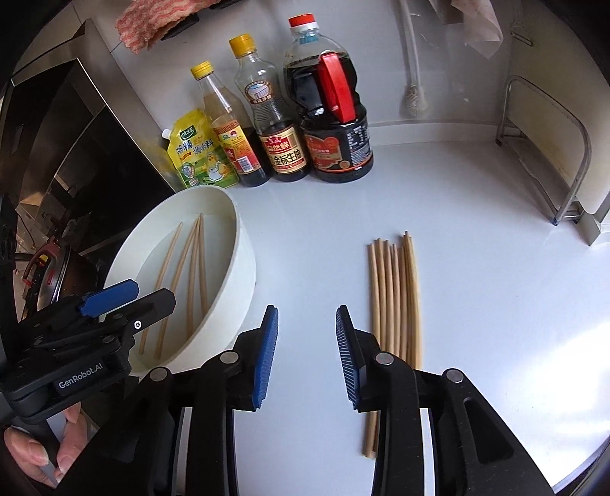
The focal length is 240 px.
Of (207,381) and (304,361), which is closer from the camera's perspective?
(207,381)

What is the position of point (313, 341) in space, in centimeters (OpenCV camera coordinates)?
(0.8, 8.6, 23.8)

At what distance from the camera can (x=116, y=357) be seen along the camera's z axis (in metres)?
0.07

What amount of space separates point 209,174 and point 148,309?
37.0 cm

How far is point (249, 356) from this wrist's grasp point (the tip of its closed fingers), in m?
0.05

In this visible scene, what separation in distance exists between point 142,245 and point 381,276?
0.40 metres

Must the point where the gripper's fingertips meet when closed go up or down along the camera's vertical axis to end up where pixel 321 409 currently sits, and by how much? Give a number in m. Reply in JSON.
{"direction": "down", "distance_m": 0.110}

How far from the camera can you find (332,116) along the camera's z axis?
26.6 centimetres

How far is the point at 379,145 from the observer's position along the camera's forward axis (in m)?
0.38

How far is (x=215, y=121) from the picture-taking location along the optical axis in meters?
0.30

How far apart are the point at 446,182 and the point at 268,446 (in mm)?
416

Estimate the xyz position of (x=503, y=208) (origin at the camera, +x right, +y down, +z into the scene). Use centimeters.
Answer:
(28.6, -7.4, 24.5)

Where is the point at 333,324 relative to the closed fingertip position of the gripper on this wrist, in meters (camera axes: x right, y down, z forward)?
(0.028, 0.032, 0.113)

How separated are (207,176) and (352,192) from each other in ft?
0.94

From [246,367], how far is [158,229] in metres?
0.39

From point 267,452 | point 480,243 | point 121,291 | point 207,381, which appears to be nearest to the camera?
point 207,381

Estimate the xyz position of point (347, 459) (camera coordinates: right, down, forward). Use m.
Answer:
(0.039, 0.191, 0.161)

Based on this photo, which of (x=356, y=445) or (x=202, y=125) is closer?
(x=356, y=445)

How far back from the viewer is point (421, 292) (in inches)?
9.11

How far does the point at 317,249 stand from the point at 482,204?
0.821 feet

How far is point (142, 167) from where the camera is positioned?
34.4 centimetres

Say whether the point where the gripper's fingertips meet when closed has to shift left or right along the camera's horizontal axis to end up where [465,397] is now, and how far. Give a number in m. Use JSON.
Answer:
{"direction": "right", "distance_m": 0.050}

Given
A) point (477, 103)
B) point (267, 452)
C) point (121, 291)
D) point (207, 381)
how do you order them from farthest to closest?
point (477, 103), point (267, 452), point (121, 291), point (207, 381)

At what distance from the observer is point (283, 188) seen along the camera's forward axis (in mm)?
386

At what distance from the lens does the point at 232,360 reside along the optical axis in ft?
0.25

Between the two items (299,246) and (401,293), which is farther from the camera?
(299,246)

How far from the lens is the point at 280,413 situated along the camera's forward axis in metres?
0.20
